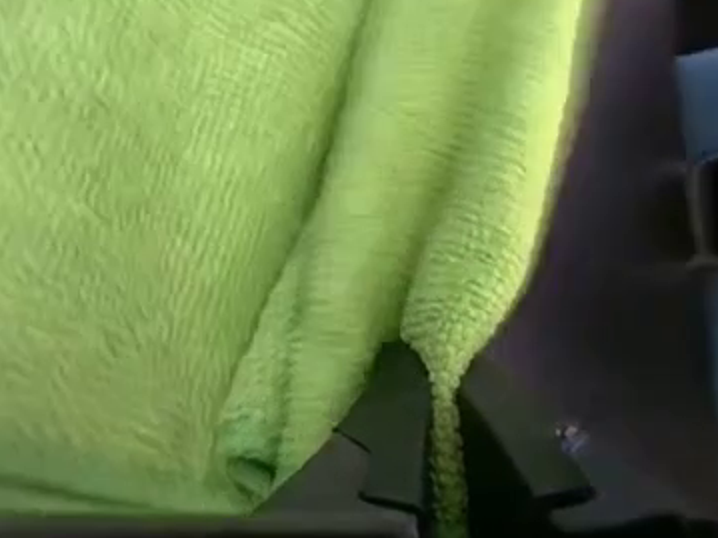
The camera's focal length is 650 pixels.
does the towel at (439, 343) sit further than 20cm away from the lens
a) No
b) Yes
a)
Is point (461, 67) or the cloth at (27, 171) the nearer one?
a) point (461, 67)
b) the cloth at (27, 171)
b)
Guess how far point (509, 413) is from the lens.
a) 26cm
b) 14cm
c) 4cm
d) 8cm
d)
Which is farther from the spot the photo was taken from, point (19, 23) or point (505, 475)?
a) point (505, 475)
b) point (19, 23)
b)
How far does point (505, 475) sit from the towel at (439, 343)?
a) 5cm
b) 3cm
b)
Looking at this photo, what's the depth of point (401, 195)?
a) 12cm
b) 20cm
a)
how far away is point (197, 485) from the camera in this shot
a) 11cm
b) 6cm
a)
